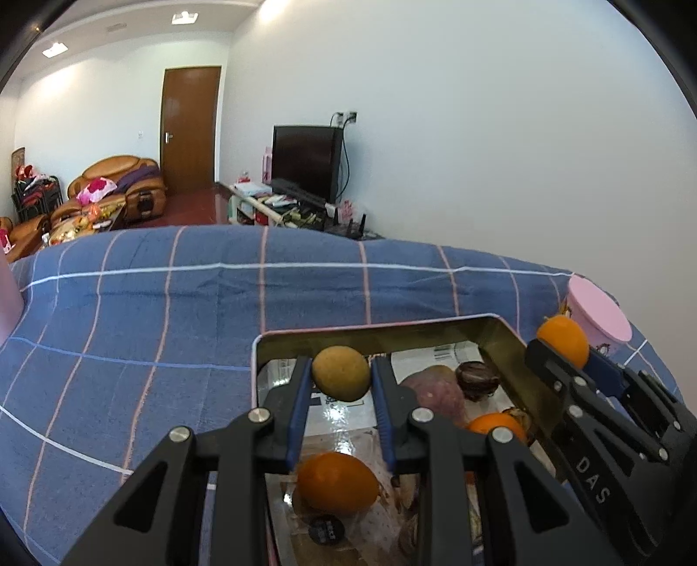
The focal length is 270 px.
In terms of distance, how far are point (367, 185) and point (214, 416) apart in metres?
1.399

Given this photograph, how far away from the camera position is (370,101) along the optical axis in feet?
3.743

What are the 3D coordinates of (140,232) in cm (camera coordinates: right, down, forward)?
(-21.2, -6.9, 21.6)

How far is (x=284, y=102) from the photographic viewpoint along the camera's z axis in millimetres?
1723

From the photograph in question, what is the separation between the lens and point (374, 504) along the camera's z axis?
0.115 m

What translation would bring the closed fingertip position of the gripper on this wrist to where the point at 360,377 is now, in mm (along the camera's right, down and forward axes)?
(9, -2, -23)

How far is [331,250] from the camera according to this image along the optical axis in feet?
0.772

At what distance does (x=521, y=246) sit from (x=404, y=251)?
84.6 cm

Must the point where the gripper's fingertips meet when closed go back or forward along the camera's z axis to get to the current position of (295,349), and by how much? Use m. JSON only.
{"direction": "forward", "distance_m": 0.042}

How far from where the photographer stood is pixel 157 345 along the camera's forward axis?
181 mm

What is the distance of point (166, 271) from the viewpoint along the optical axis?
0.666 feet

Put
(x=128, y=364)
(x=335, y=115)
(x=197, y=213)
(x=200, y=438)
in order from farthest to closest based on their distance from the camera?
(x=197, y=213), (x=335, y=115), (x=128, y=364), (x=200, y=438)

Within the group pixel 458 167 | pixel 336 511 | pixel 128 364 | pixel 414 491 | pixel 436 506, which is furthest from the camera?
pixel 458 167

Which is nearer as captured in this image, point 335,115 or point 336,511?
point 336,511

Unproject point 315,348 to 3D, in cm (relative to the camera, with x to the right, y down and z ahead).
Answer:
(-1.7, 3.4, 17.6)

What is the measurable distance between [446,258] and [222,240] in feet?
0.722

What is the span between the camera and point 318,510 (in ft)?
0.354

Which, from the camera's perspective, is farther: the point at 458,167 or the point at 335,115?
the point at 335,115

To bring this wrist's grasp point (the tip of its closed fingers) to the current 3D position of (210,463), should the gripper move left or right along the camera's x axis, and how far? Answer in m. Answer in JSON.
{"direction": "left", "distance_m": 0.040}

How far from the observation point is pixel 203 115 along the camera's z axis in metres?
2.859

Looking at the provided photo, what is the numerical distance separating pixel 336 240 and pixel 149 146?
413.7cm

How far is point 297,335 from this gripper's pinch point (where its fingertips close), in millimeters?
44

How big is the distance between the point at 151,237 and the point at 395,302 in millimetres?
248

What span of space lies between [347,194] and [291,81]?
1206mm

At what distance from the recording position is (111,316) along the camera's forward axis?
0.182 metres

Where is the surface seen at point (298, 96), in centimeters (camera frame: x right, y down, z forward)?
(-31.8, -152.2, 156.8)

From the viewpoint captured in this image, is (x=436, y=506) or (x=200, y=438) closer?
(x=436, y=506)
